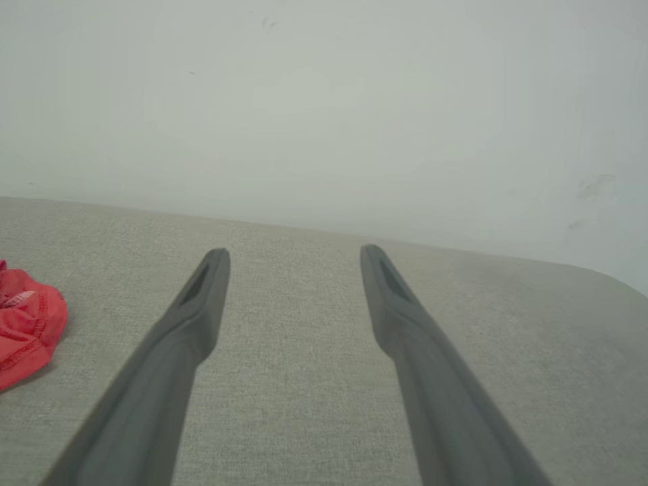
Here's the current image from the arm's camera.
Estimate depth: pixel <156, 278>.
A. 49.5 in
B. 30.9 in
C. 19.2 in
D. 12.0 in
D. 12.0 in
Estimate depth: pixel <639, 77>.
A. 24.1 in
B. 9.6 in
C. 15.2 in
A. 24.1 in
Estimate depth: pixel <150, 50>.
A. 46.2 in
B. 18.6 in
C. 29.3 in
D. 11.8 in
B. 18.6 in
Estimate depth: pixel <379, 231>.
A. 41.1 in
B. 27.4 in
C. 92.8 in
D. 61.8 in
B. 27.4 in
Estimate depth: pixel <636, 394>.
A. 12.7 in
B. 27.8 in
A. 12.7 in
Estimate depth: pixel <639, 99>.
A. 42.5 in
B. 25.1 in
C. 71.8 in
B. 25.1 in
